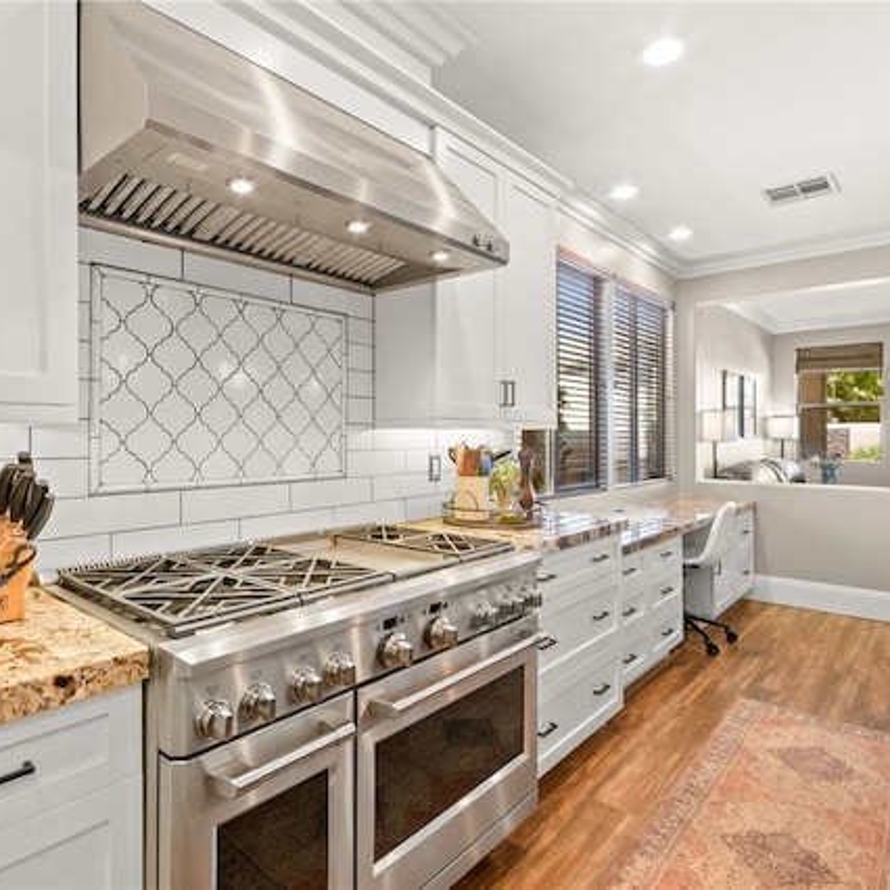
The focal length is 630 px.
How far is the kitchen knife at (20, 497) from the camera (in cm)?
129.8
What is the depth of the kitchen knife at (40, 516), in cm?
134.0
